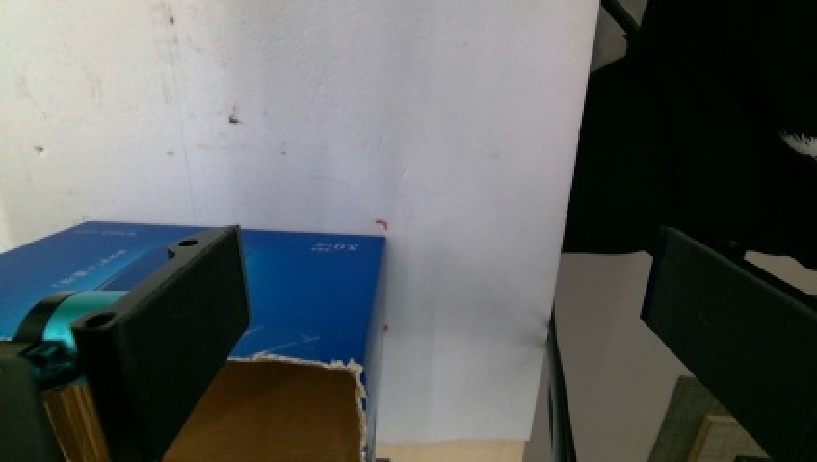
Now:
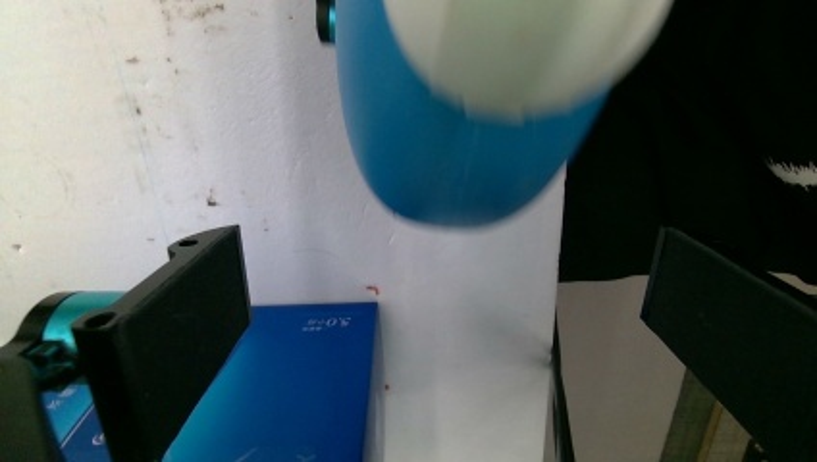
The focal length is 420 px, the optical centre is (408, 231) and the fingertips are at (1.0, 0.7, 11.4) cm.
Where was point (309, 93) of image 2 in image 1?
[339, 17]
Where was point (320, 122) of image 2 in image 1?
[348, 47]
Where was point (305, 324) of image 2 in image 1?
[313, 246]
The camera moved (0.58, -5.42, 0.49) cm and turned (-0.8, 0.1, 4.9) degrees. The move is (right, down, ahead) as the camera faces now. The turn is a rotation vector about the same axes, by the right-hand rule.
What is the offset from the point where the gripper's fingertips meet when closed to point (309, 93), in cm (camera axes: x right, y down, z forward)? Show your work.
Match in image 1: (339, 17)
Lens distortion: small
Without the rotation = (339, 17) rotated by (0.8, -0.1, -4.9) degrees = (319, 16)
Shift in y = 16 − 93 = -77 px
Pixels from centre = 16 − 231 = -215 px
Depth = (focal length × move down − pixels from centre × move ahead) / shift = (420 × (-5.42) − (-215) × 0.49) / (-77) = (-2276.4 − (-105.35)) / (-77) = -2171.05 / (-77) = 28.2 cm
Right of the camera = (x − centre x) × depth / focal length = (309 − 408) × 28.2 / 420 = -6.6 cm
Down from the camera = (y − centre y) × depth / focal length = (93 − 231) × 28.2 / 420 = -9.3 cm
Offset = (right, down, depth) − fingertips = (-6.6, -9.3, 28.2) − (1.0, 0.7, 11.4) = (-7.6, -10.0, 16.8) cm
Would the fingertips close on that exact spot? no
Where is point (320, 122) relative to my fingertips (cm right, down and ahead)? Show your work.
Match in image 1: (348, 47)
Lens distortion: small
Without the rotation = (348, 47) rotated by (0.8, -0.1, -4.9) degrees = (331, 46)
Shift in y = 46 − 122 = -76 px
Pixels from centre = 46 − 231 = -185 px
Depth = (focal length × move down − pixels from centre × move ahead) / shift = (420 × (-5.42) − (-185) × 0.49) / (-76) = (-2276.4 − (-90.65)) / (-76) = -2185.75 / (-76) = 28.8 cm
Right of the camera = (x − centre x) × depth / focal length = (320 − 408) × 28.8 / 420 = -6.0 cm
Down from the camera = (y − centre y) × depth / focal length = (122 − 231) × 28.8 / 420 = -7.5 cm
Offset = (right, down, depth) − fingertips = (-6.0, -7.5, 28.8) − (1.0, 0.7, 11.4) = (-7.0, -8.2, 17.4) cm
Would the fingertips close on that exact spot? no
